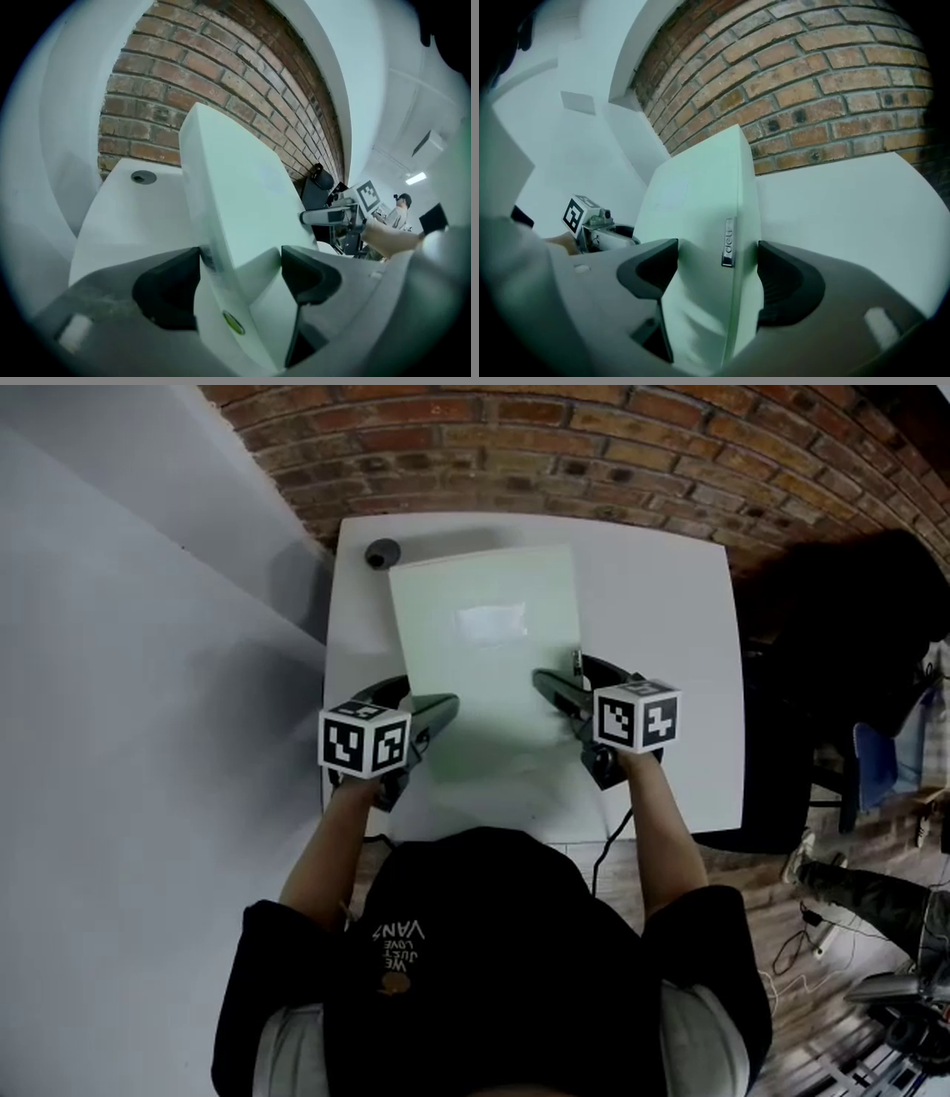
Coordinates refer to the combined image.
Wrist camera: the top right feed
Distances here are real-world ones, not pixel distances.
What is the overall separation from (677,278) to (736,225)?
0.073 m

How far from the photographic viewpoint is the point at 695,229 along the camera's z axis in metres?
0.093

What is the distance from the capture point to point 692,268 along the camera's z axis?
7.8 cm

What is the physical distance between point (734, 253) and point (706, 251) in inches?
0.91

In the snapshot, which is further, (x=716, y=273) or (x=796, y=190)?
(x=796, y=190)

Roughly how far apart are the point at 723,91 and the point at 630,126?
1.561 ft

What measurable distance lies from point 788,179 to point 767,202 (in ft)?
0.325

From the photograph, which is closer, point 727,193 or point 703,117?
point 727,193

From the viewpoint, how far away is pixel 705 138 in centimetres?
40.4

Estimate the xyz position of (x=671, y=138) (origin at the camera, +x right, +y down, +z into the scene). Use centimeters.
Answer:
(-21.7, -23.5, 48.9)

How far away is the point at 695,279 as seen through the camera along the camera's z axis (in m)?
0.071

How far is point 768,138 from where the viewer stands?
0.973ft

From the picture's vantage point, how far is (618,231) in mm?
200

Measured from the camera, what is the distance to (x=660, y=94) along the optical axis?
0.367 m

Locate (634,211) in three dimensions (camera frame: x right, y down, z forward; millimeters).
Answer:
(-419, 127, 482)

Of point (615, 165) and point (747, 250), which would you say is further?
point (615, 165)

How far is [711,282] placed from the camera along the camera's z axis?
65 mm
